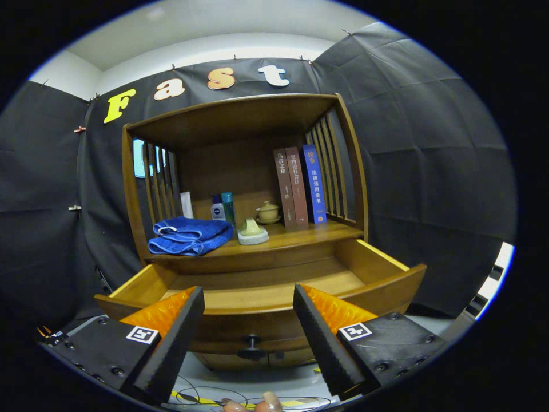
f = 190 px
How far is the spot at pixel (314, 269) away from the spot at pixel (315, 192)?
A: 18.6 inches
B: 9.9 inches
B: 9.9 inches
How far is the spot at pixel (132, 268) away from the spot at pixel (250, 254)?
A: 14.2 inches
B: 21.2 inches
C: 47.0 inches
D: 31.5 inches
C: 47.0 inches
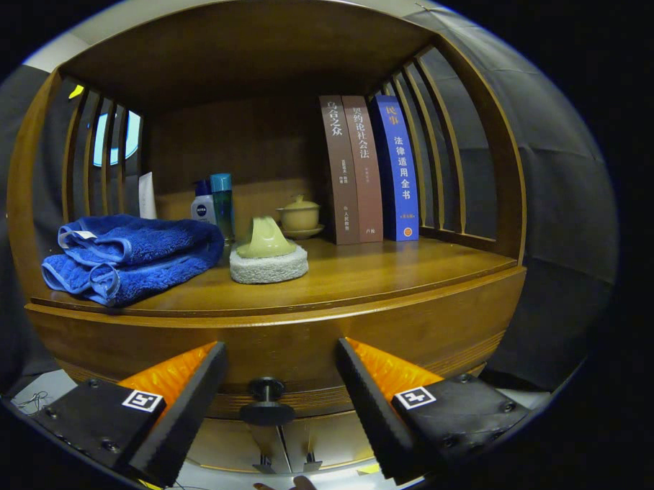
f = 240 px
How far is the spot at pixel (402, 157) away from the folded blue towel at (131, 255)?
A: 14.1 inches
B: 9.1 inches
A: 14.1 inches
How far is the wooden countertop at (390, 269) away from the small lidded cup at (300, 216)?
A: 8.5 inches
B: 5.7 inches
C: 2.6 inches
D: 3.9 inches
A: 8.5 inches
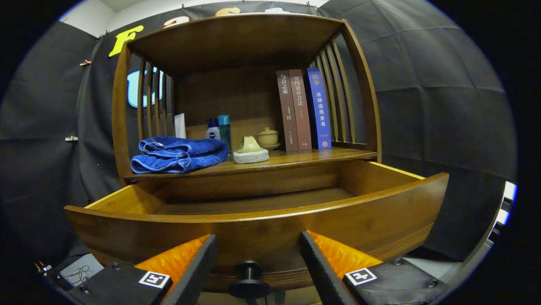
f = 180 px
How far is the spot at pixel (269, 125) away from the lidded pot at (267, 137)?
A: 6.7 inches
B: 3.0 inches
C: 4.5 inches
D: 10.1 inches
C: 4.5 inches
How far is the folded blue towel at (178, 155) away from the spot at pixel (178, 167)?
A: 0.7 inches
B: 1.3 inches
B: 1.3 inches
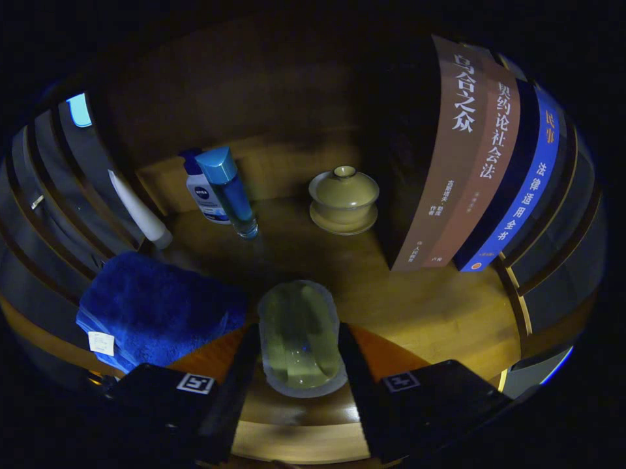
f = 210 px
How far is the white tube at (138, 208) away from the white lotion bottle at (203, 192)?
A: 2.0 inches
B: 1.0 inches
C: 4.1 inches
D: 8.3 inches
C: 4.1 inches
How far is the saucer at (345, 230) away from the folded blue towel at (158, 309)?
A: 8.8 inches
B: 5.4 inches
A: 8.8 inches
